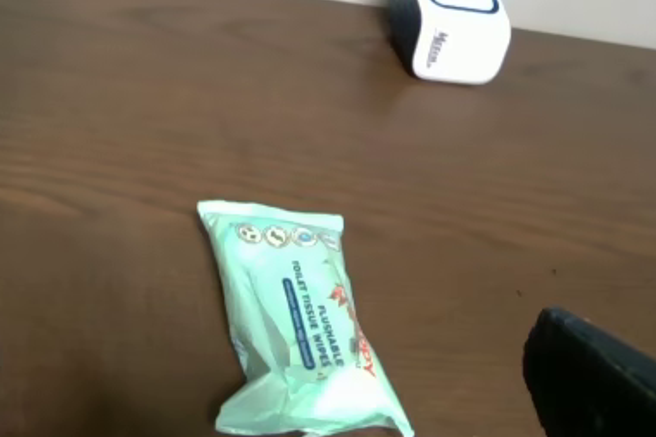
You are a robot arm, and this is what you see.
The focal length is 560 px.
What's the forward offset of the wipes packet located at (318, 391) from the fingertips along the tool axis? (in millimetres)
It's 90 mm.
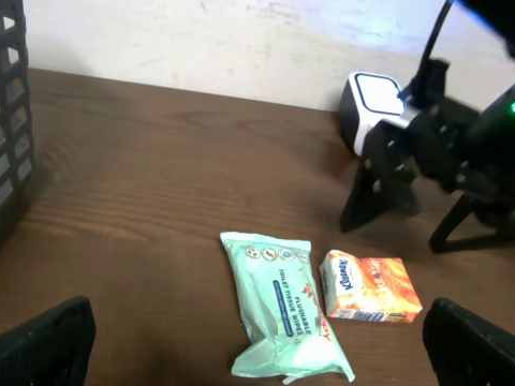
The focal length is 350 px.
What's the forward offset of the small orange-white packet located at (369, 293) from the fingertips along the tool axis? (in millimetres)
It's 142 mm.
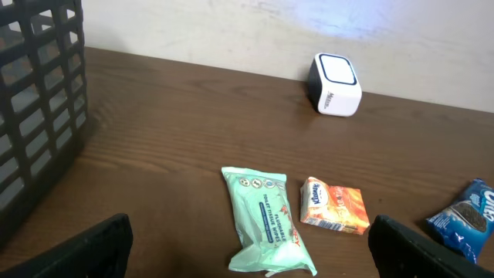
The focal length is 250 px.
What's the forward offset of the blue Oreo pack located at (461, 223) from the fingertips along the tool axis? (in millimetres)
It's 159 mm.
